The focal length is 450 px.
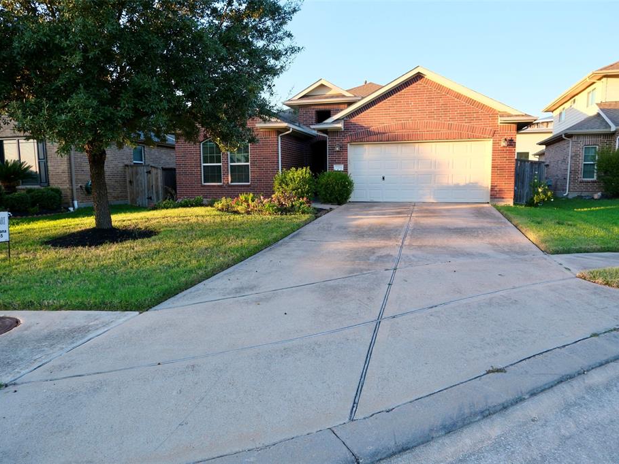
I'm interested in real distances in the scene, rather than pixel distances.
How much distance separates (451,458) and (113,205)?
61.6 ft

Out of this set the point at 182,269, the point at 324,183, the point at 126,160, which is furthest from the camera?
the point at 126,160

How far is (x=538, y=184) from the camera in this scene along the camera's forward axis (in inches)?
622

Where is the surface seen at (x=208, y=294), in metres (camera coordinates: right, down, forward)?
(-1.33, 0.83, 5.86)

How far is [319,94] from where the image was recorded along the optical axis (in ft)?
71.8

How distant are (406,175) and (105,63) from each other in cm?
1133

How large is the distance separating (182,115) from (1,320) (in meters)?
5.42

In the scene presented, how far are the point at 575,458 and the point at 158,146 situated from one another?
870 inches

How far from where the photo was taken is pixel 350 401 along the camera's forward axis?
322 cm

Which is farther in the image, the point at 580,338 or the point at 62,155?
the point at 62,155

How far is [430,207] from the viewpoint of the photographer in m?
15.0

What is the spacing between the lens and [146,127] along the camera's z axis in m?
8.95

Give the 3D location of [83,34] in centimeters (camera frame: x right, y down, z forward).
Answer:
(-345, -302, 685)

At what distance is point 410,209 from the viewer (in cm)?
1426

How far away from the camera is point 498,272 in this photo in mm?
6628

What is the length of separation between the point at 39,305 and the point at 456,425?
496cm

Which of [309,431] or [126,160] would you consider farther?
[126,160]

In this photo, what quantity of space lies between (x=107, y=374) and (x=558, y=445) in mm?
3342

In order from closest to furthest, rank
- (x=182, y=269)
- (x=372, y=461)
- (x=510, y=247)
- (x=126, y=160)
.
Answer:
(x=372, y=461) < (x=182, y=269) < (x=510, y=247) < (x=126, y=160)

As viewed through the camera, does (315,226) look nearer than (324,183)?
Yes

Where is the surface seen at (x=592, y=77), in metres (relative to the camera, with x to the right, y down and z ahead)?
(13.74, -7.50, 21.51)

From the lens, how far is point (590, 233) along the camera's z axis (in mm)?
9454

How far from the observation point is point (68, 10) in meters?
6.88
